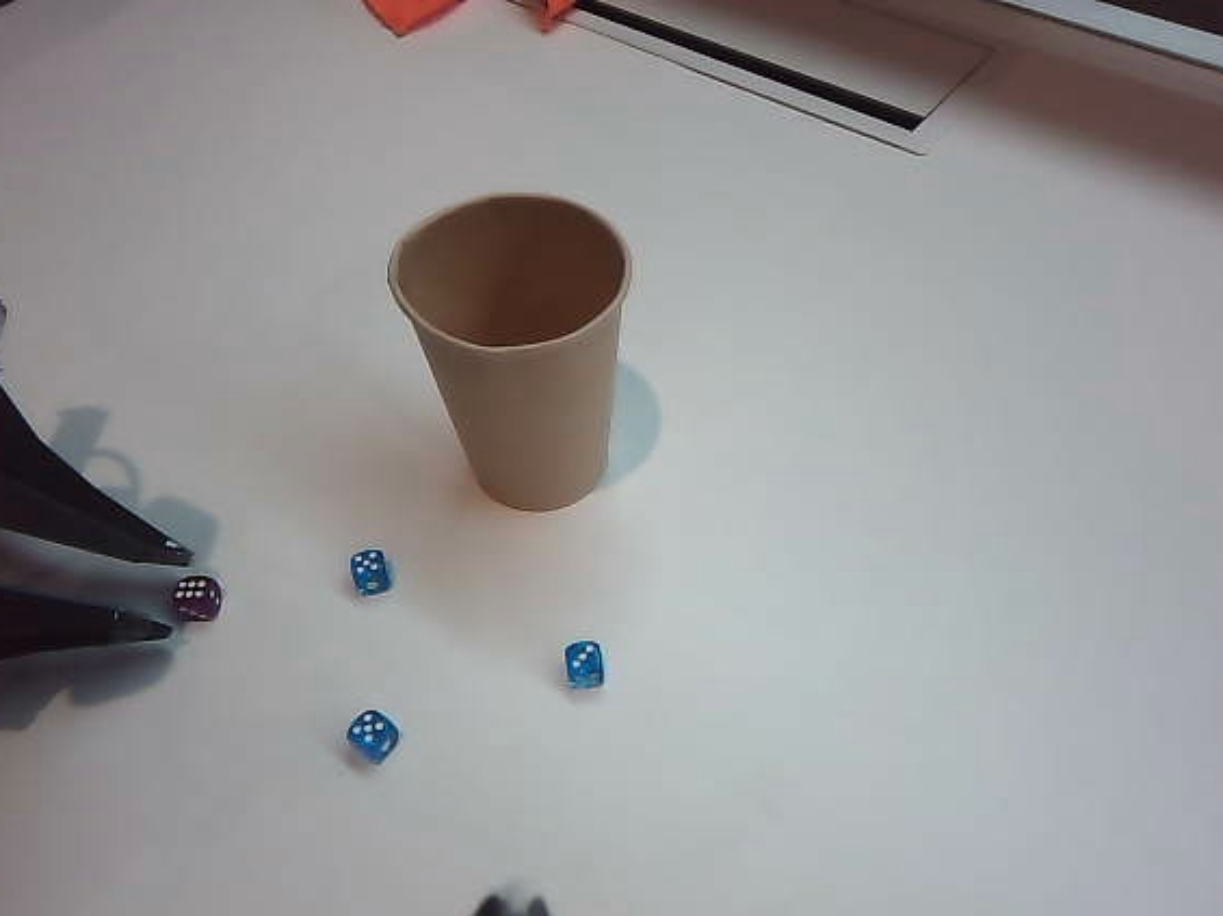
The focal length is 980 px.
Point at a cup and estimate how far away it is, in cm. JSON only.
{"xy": [509, 282], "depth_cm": 35.1}
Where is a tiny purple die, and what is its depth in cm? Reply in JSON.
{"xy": [195, 594], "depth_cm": 33.8}
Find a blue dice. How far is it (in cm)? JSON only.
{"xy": [373, 735], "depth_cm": 30.5}
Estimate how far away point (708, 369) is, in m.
0.41
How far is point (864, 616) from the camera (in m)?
0.33
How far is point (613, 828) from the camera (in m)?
0.30
